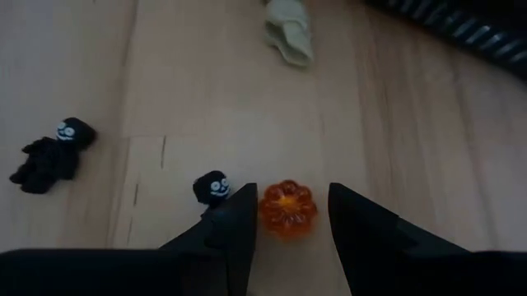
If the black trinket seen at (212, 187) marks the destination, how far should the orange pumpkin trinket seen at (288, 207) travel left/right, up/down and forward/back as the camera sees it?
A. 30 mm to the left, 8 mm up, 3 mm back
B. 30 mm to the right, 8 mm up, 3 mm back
A.
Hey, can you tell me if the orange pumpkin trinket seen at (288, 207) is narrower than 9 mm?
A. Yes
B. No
B.
